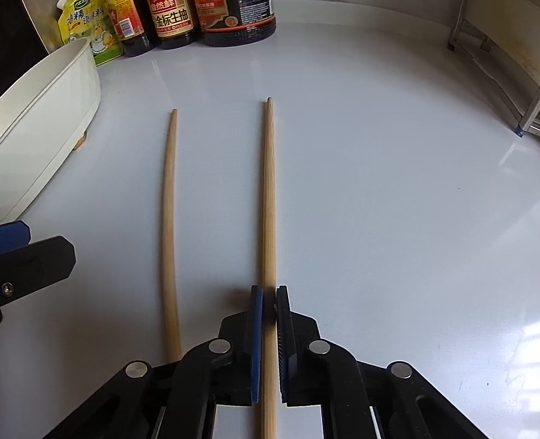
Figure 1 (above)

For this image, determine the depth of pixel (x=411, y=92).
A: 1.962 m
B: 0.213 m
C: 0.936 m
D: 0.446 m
B
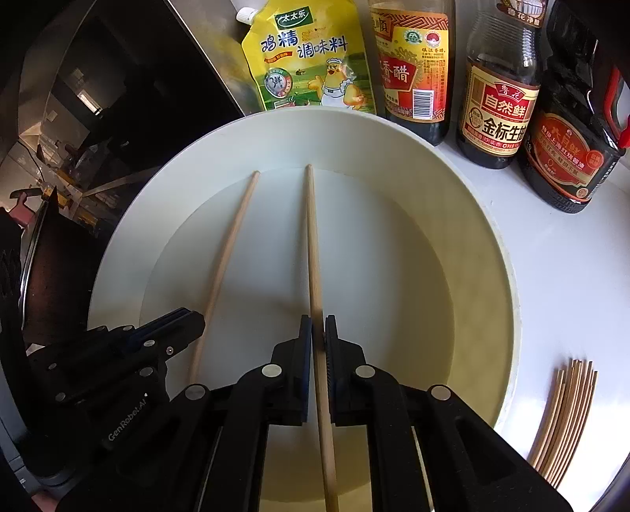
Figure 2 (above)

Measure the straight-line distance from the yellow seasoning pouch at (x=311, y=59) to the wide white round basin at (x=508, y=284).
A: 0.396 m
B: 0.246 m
B
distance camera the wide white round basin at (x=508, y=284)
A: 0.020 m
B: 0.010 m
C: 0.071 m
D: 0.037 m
C
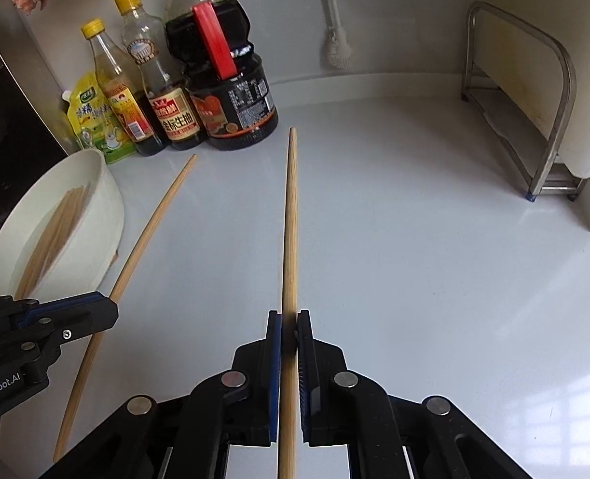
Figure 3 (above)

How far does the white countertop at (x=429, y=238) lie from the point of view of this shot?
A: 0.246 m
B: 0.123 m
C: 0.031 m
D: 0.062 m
A
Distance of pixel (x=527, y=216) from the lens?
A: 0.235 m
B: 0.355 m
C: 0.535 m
A
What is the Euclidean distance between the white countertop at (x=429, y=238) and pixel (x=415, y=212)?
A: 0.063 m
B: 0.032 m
B
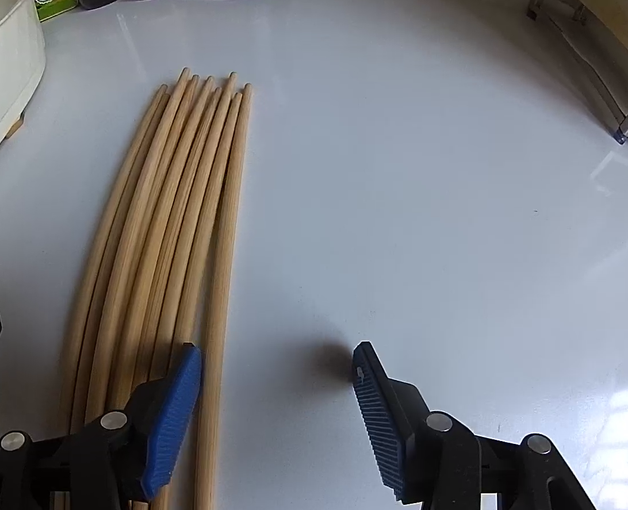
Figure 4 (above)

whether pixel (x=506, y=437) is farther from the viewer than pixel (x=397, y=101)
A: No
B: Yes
A
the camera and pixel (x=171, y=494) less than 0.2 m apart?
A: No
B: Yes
B
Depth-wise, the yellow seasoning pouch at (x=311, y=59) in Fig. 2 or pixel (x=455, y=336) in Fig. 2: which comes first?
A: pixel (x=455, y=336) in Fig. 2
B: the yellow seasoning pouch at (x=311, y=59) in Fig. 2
A
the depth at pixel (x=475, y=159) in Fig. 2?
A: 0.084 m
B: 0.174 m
B
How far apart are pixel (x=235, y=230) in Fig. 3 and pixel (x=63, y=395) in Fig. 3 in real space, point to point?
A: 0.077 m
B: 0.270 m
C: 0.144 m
B
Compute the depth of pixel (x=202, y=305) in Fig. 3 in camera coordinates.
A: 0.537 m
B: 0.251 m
B
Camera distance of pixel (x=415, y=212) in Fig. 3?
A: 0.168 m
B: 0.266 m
B
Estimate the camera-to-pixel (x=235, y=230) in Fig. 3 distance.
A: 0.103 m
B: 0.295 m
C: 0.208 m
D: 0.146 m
B
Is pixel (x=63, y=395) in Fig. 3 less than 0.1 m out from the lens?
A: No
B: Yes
A
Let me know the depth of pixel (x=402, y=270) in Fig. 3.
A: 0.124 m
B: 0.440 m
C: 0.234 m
C
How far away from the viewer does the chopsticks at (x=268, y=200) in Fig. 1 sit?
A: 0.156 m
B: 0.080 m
A
